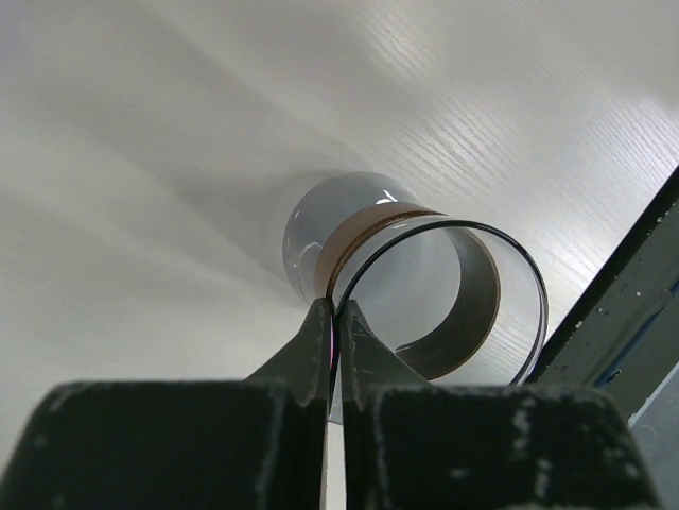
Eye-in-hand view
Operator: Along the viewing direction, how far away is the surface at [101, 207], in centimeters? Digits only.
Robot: 22.7
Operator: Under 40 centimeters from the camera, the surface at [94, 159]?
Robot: Yes.
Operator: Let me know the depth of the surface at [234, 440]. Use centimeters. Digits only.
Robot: 3.2
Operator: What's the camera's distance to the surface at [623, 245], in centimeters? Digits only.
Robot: 32.4
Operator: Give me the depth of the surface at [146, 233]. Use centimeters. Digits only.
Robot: 23.7
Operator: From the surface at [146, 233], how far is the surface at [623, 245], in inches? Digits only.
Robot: 13.6
